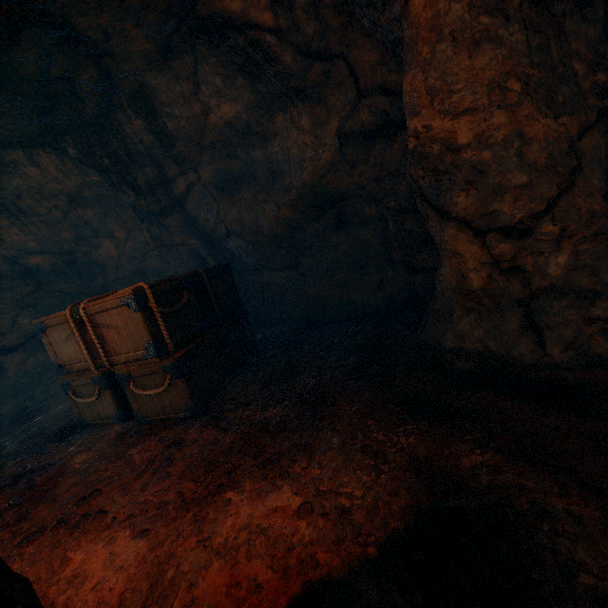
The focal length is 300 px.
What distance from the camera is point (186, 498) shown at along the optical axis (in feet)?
7.96

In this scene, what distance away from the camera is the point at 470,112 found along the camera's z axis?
8.81 ft

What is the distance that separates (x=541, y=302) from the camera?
2713 millimetres

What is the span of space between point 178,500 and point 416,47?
4.50 meters

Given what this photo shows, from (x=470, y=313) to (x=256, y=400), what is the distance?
2.63 metres

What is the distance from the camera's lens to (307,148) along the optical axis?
5312 millimetres

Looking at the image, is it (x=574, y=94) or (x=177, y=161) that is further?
(x=177, y=161)

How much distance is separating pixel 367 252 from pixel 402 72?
2684mm

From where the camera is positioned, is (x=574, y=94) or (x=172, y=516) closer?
(x=172, y=516)

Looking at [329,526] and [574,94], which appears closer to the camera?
[329,526]

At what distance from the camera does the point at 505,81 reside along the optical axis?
2572 millimetres

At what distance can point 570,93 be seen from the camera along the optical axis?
2.69 m

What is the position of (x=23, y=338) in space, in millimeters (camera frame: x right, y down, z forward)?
(-6717, 830, 7273)

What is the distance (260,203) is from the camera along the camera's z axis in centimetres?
635

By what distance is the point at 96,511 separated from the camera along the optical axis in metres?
2.58

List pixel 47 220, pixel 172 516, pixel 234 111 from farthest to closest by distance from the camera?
1. pixel 47 220
2. pixel 234 111
3. pixel 172 516

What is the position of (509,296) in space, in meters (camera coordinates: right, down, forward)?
(1.95, -0.07, 2.88)

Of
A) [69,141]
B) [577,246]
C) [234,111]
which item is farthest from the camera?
[69,141]

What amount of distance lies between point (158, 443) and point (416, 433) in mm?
2782

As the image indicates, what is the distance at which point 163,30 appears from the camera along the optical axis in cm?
448

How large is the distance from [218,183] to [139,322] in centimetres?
456

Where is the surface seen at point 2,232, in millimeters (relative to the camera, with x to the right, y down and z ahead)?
(-6969, -1657, 7023)

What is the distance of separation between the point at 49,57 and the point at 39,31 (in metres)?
0.48
